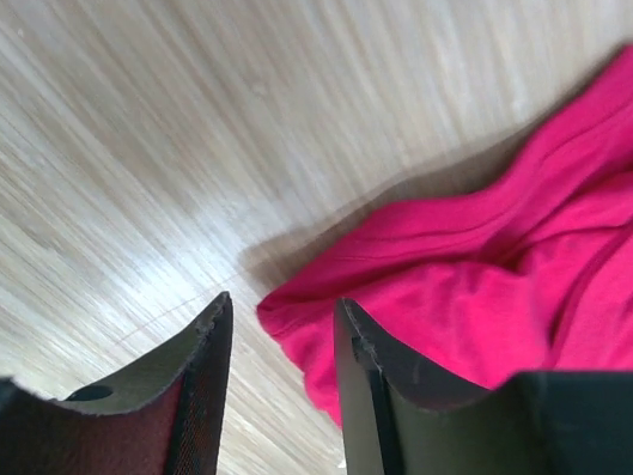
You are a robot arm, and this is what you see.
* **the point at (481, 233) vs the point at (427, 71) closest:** the point at (427, 71)
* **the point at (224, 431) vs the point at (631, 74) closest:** the point at (631, 74)
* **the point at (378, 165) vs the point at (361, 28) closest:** the point at (361, 28)
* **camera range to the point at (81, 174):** 5.9 inches
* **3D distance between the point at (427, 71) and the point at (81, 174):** 4.9 inches
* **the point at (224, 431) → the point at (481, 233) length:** 6.1 inches
